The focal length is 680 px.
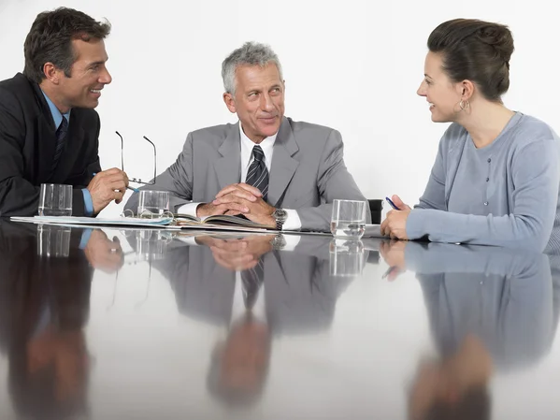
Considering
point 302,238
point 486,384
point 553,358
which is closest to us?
point 486,384

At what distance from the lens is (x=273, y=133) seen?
120 inches

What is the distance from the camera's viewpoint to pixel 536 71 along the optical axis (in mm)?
4310

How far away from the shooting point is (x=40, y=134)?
3083mm

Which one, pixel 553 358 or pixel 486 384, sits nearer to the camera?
pixel 486 384

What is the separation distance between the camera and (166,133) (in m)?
5.18

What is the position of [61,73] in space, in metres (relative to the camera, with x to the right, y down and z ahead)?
(-1.06, -0.66, 3.30)

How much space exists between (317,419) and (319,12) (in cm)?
486

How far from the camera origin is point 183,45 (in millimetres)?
5222

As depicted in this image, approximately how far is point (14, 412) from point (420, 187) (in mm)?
4430

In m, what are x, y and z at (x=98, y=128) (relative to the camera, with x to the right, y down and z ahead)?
(-0.95, -0.42, 3.57)

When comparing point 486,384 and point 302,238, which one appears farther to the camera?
point 302,238

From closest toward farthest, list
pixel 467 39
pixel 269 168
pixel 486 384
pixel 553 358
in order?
1. pixel 486 384
2. pixel 553 358
3. pixel 467 39
4. pixel 269 168

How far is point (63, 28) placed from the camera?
11.1 feet

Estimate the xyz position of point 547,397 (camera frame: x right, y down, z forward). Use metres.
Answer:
(0.11, 0.07, 0.27)

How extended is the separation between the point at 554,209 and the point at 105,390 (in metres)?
2.00

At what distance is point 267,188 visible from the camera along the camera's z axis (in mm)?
2959

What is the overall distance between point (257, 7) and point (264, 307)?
15.8 ft

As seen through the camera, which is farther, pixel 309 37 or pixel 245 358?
pixel 309 37

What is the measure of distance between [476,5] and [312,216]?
2577 millimetres

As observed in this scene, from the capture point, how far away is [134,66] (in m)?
5.29

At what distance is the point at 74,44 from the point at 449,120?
1950 mm

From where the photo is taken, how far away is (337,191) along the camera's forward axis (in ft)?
9.60
